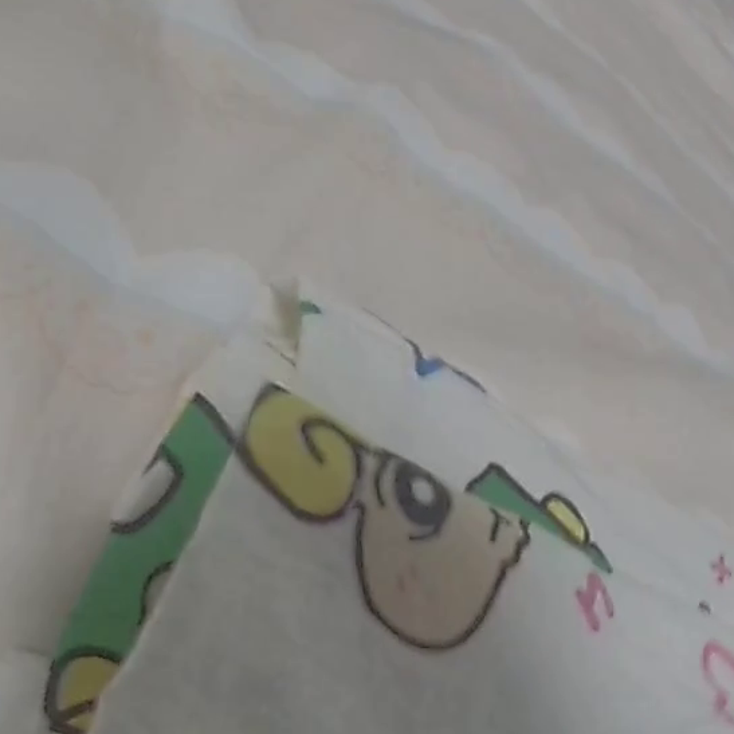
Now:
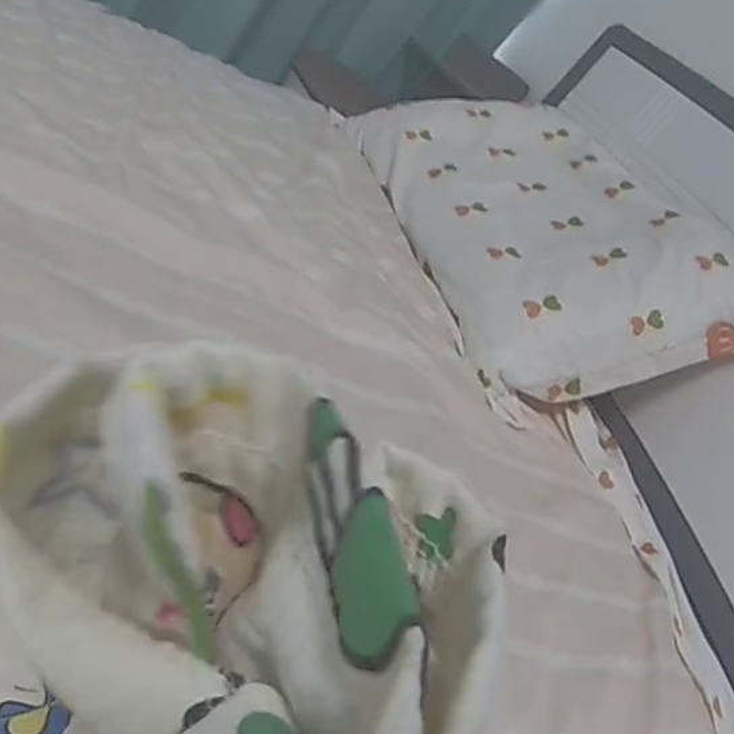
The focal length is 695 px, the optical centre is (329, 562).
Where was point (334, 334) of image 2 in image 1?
out of view
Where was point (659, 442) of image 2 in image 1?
out of view
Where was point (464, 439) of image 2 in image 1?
out of view
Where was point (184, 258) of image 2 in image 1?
[716, 78]
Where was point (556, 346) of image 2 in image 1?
out of view
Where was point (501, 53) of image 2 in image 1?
out of view
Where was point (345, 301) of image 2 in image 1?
out of view
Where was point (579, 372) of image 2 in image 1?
out of view
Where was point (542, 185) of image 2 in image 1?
out of view
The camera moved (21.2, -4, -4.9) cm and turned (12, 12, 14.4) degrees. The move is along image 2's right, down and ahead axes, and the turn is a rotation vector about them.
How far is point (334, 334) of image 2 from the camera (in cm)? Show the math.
Match in image 1: out of view, so can't triangulate
Depth by eye ≈ 59.6 cm
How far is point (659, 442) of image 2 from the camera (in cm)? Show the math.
Match in image 1: out of view, so can't triangulate
Depth by eye ≈ 85.9 cm
